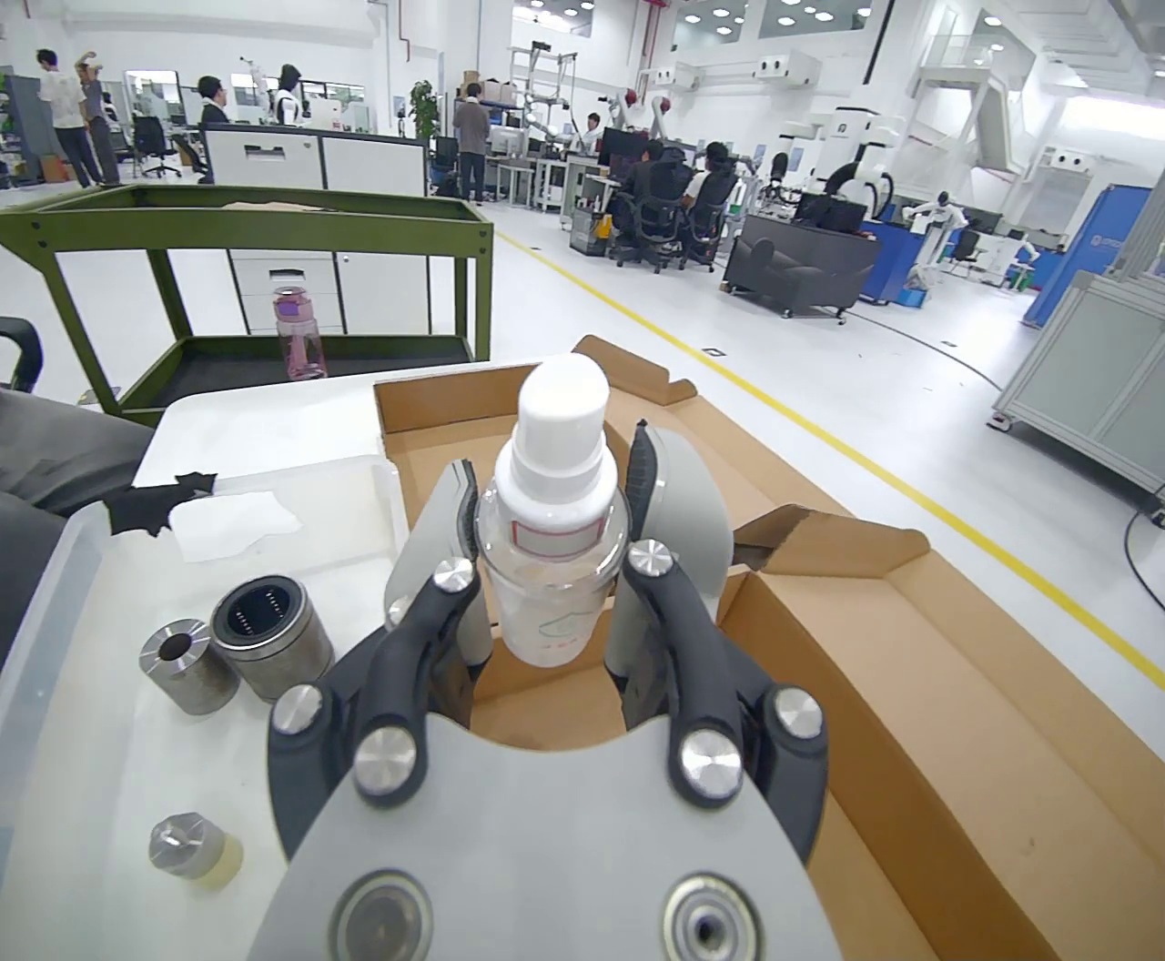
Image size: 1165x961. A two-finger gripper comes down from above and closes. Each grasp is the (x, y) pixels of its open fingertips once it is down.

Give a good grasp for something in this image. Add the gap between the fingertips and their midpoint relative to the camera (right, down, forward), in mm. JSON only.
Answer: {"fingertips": [[167, 904], [233, 805]], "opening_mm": 48, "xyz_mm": [-180, 192, 197]}

